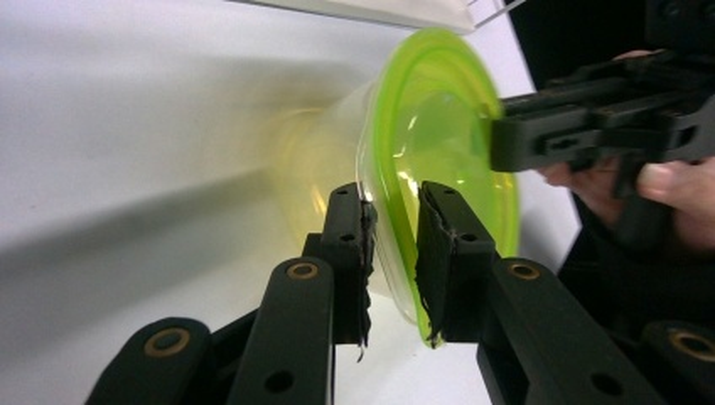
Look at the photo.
Would you say pixel (238, 171) sits under 10 centimetres away from the camera? (Y/N)
N

Would you say pixel (253, 221) sits under 6.7 centimetres away from the camera? (Y/N)
N

Would you say pixel (125, 95) sits under 27 centimetres away from the camera? (Y/N)
Y

Would you say pixel (164, 63) sits under 28 centimetres away from the camera? (Y/N)
Y

Would you say pixel (446, 375) sits under 30 centimetres away from the camera? (Y/N)
Y

Would you say pixel (161, 171) sits under 20 centimetres away from the camera? (Y/N)
Y

How far away does pixel (523, 286) sit from the point where this was shot? Round it. Don't use digits.
six centimetres

What's the straight distance from pixel (523, 286) over to pixel (446, 375)? Round it. Don't use digits.
sixteen centimetres

